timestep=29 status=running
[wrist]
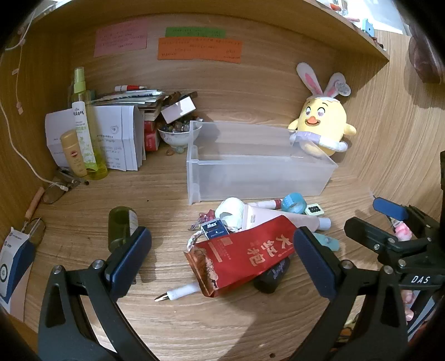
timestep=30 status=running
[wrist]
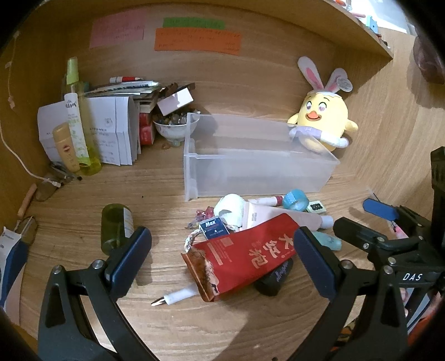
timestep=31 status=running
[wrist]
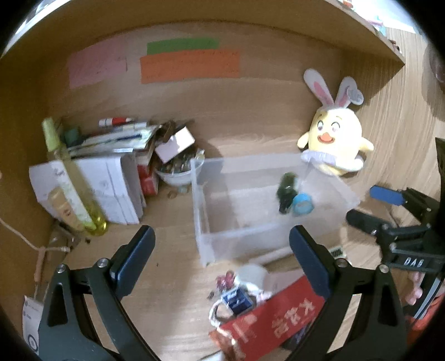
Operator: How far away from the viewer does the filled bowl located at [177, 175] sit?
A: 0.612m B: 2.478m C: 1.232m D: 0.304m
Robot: D
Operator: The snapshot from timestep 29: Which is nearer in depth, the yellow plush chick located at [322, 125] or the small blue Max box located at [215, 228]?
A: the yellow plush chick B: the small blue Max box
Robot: B
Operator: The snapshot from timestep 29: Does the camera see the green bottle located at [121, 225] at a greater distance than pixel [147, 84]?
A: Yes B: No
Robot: B
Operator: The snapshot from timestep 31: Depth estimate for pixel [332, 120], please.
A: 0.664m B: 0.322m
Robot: B
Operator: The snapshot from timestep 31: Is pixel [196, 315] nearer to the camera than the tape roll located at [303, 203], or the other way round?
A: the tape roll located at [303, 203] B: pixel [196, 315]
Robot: B
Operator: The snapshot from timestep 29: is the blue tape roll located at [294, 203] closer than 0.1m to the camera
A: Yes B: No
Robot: B
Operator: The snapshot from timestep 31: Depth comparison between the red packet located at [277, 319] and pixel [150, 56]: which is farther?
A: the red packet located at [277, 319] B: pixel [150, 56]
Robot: B
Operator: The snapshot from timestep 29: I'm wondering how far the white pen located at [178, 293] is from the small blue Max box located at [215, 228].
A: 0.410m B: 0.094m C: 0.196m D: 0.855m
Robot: B
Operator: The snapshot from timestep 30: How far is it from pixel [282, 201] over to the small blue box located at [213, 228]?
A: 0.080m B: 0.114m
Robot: B
